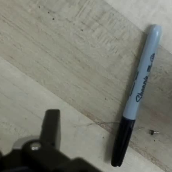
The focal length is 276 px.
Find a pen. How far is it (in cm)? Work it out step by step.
Position in the image: (142, 78)
Edges: (114, 166), (156, 25)
Size in the image = sqrt((156 - 114)**2 + (166 - 25)**2) = 147 px
Actual size ~ 13.6 cm
Distance from the camera = focal length * actual size / size in the image = 276 * 13.6 / 147 = 25.5 cm
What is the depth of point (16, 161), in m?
0.11
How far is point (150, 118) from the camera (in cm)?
26.3
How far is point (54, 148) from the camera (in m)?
0.11
